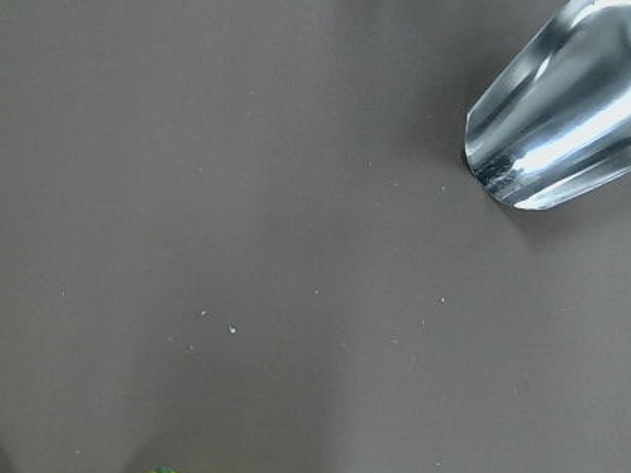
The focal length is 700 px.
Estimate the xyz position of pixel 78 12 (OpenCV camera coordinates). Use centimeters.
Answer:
(-14.5, -13.7, 43.0)

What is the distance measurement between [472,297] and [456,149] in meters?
0.084

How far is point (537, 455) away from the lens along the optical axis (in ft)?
1.229

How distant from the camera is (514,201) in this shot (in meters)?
0.380

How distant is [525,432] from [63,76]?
0.336 m

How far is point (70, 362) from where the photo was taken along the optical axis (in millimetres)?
404

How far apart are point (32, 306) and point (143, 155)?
107 millimetres

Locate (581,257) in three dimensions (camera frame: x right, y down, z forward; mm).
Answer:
(147, 12, 385)

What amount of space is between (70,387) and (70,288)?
5.5 centimetres

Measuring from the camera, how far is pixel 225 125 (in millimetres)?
413

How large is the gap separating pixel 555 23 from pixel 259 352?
0.792 ft

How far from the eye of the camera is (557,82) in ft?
1.222

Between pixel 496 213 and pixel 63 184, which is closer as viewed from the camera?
pixel 496 213

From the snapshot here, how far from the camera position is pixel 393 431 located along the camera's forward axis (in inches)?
15.08

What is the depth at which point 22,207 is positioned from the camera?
16.45 inches

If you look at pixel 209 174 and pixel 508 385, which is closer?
pixel 508 385

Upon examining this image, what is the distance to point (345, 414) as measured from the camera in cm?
38.7

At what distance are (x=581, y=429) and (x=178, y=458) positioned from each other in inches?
8.58

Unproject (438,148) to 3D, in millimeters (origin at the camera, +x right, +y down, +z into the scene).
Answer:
(71, -51, 399)

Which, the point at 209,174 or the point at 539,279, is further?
the point at 209,174

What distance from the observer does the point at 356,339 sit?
1.282ft
